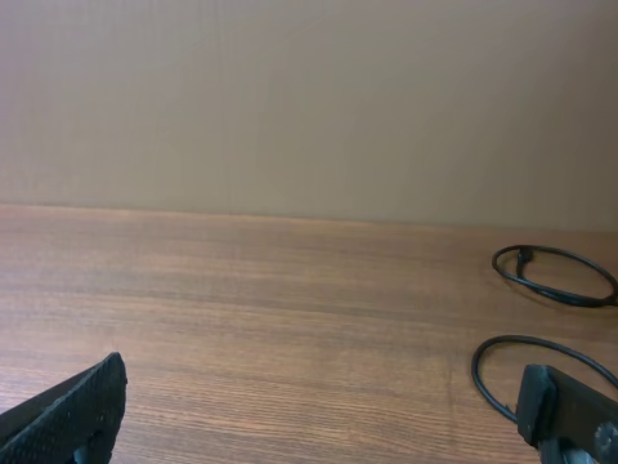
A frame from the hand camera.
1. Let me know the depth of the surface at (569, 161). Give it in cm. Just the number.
55.4
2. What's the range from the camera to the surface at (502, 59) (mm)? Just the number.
515
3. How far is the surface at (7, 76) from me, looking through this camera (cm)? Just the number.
62.7
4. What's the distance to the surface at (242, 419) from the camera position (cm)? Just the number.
31.3
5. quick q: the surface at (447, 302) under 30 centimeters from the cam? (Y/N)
N.
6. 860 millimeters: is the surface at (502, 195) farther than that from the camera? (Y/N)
N.
